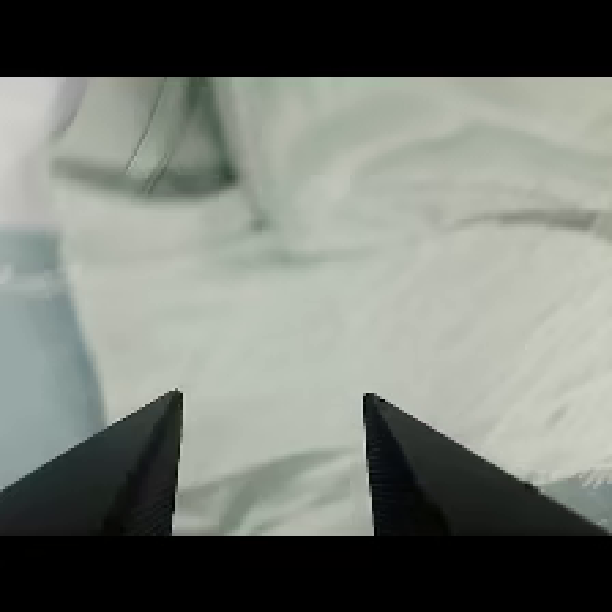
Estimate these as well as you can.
> How far back from the lens is point (277,137)? No need to be exact.
22 centimeters
> Let me know the depth of point (56,146). No need to be exact.
19 centimeters
> What distance is point (397,118) from the camera at? No need to be exact.
24 centimeters
> Please estimate how far point (397,118) lies from point (277,137). No need to be exact.
5 centimeters
> What depth does the camera see point (143,315) at? No need to be exact.
23 centimeters
> For this image, determine the depth of point (315,99). No need to be exact.
22 centimeters
